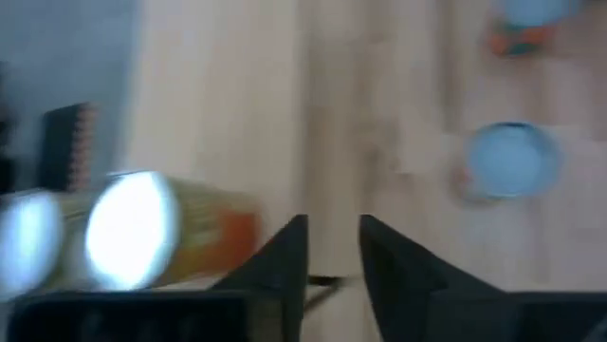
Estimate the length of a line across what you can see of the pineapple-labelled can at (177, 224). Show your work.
Actual size ≈ 11.3 cm
Endpoints: (85, 237), (258, 214)
Size in the image = √((258 − 85)² + (237 − 214)²) = 175 px
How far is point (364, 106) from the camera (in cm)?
38.3
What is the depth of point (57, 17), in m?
2.04
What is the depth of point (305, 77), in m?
0.42
